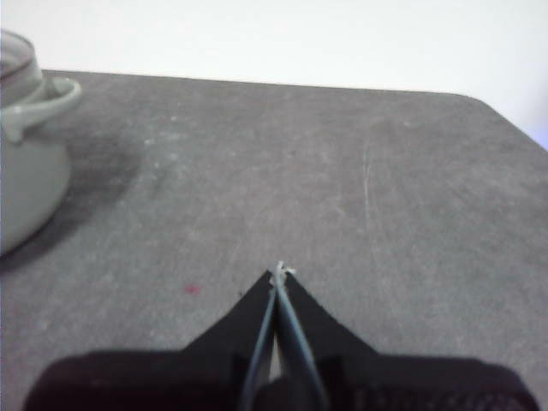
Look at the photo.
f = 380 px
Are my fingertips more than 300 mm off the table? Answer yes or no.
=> No
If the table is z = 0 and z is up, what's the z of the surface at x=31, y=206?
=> Approximately 43 mm
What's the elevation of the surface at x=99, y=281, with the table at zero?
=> Approximately 0 mm
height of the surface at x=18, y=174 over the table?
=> Approximately 72 mm
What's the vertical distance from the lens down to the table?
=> Approximately 227 mm
